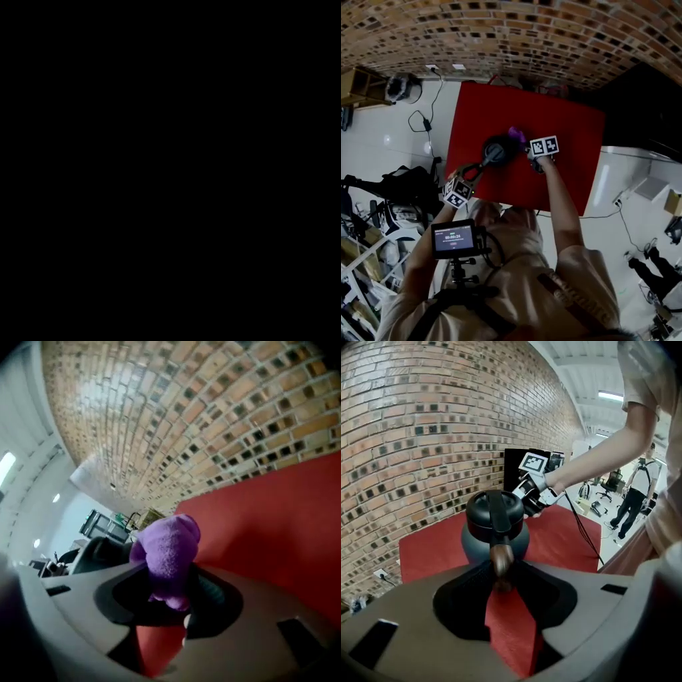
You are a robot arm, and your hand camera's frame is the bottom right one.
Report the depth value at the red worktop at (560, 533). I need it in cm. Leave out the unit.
41.1
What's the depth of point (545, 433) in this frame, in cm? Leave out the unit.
116.0
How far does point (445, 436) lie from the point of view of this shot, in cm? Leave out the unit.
41.4
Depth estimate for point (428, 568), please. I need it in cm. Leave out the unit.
22.4
